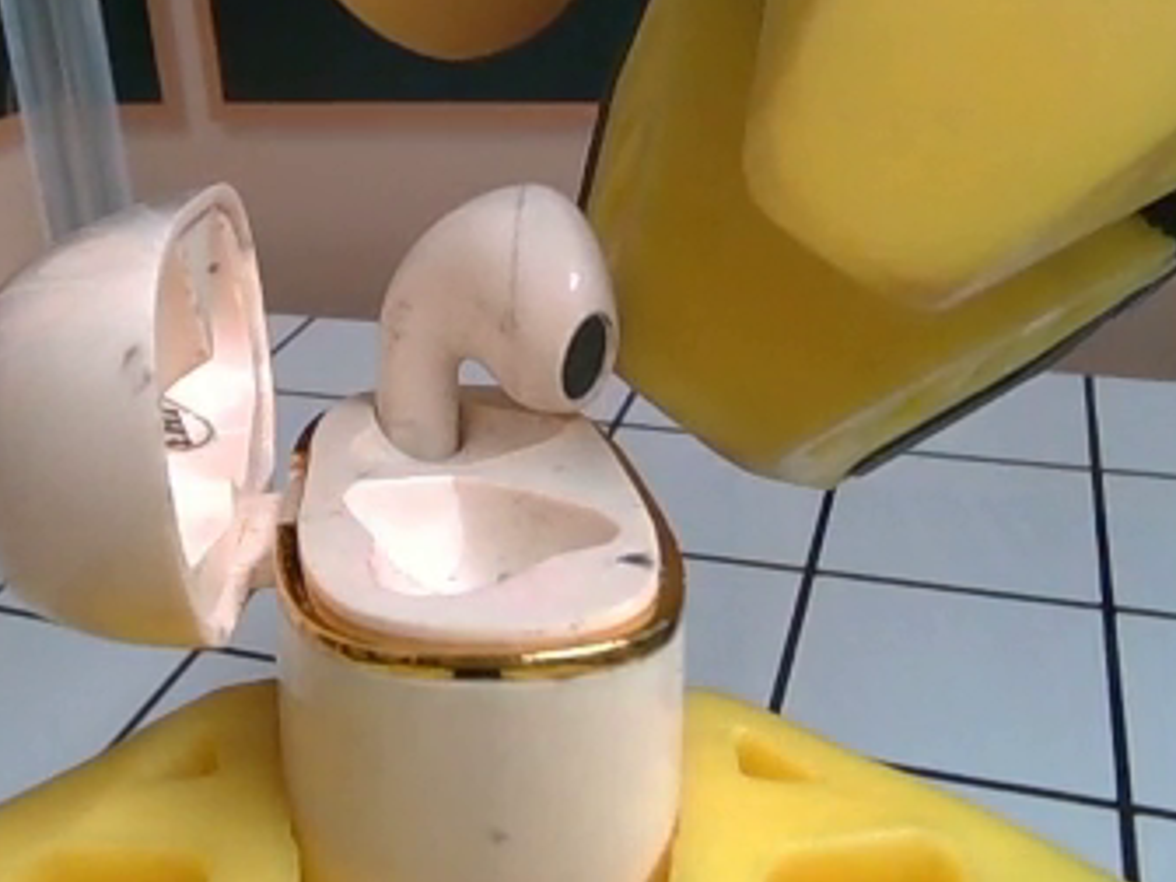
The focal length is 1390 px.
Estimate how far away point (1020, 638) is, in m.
0.461
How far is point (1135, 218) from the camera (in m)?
0.129
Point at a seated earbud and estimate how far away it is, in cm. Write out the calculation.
Position in the image: (502, 285)
Opposite edges: (382, 356), (606, 275)
Apparent size = √((606 - 382)² + (356 - 275)²) = 238 px
True size ≈ 1.5 cm
Distance = focal length · true size / apparent size = 1390 · 1.5 / 238 = 8.8 cm
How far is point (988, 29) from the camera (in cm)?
8.3
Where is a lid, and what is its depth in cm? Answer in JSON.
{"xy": [113, 372], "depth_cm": 6.8}
